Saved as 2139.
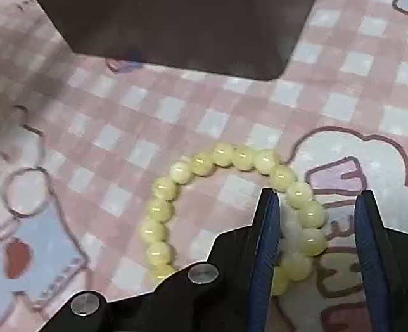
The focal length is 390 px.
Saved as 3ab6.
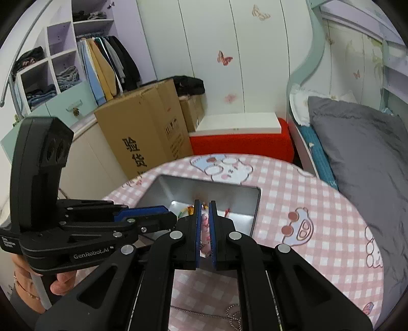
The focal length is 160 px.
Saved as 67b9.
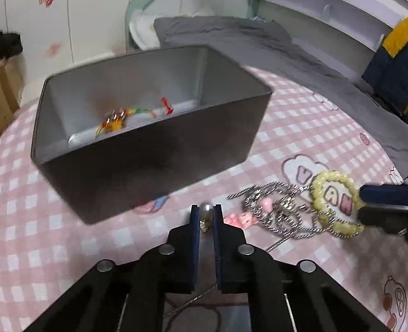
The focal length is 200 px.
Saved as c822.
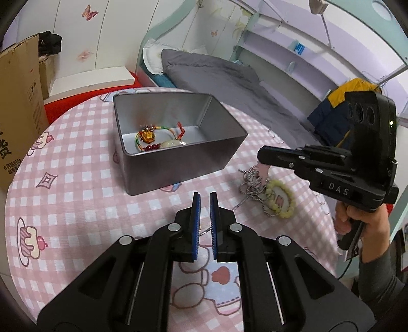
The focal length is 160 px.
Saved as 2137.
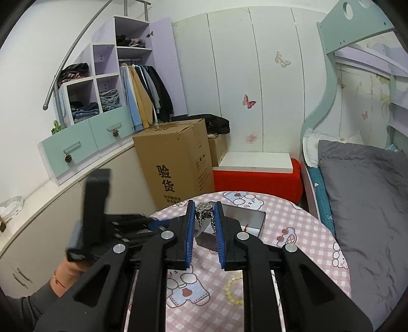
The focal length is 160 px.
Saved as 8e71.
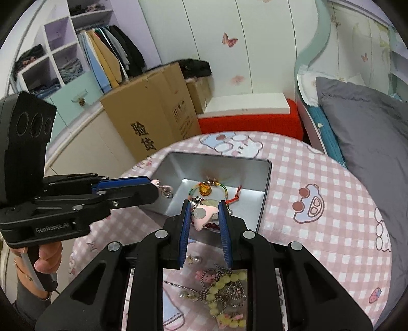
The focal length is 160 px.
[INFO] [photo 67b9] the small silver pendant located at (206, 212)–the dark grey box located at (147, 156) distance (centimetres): 5.8
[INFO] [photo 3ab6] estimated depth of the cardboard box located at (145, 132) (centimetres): 77.2
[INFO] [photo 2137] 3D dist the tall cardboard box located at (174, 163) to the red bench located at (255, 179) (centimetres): 65.5
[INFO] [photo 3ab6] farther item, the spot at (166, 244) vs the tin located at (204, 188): tin located at (204, 188)
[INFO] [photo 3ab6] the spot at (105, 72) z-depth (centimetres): 80.2
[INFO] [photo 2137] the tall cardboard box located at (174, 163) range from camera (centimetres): 99.3
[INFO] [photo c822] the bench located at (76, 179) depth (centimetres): 13.3
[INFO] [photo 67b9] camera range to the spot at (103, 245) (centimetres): 10.8
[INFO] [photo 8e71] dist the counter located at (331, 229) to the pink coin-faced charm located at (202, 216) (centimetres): 17.3
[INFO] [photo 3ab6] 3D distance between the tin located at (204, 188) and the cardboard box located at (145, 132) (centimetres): 67.4
